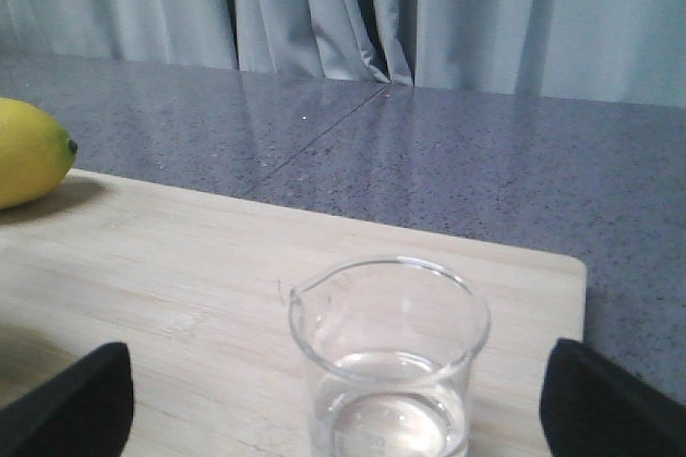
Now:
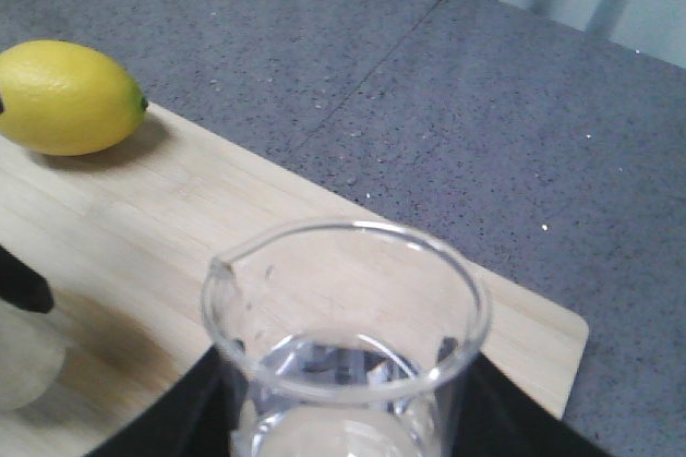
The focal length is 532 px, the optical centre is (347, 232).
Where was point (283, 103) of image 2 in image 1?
[228, 167]
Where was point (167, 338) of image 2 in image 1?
[77, 338]
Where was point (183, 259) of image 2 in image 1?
[107, 272]
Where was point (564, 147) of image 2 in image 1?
[516, 160]
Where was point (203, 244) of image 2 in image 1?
[131, 259]
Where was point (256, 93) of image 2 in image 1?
[201, 165]
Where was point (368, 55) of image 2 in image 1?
[311, 130]
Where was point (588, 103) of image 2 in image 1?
[530, 131]
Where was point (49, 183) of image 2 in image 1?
out of view
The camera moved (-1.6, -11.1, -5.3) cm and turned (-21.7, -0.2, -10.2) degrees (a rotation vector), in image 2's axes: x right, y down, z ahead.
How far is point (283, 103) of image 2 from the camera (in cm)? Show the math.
Same point in image 1: (228, 167)
Lens distortion: small
With the camera's turn undone = (228, 167) rotated by (21.7, 0.2, 10.2) degrees = (248, -82)
Shift in y = -82 - 103 = -185 px
Pixels from centre = -82 - 232 = -314 px
Depth = (focal length · move down - pixels from centre · move ahead) / shift = (532 · (-11.1) - (-314) · (-5.3)) / (-185) = (-5905.2 - 1664.2) / (-185) = -7569.4 / (-185) = 40.9 cm
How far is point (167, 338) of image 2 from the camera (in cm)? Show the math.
Same point in image 1: (77, 338)
Lens distortion: small
With the camera's turn undone = (77, 338) rotated by (21.7, 0.2, 10.2) degrees = (79, 85)
Shift in y = 85 - 338 = -253 px
Pixels from centre = 85 - 232 = -147 px
Depth = (focal length · move down - pixels from centre · move ahead) / shift = (532 · (-11.1) - (-147) · (-5.3)) / (-253) = (-5905.2 - 779.1) / (-253) = -6684.3 / (-253) = 26.4 cm
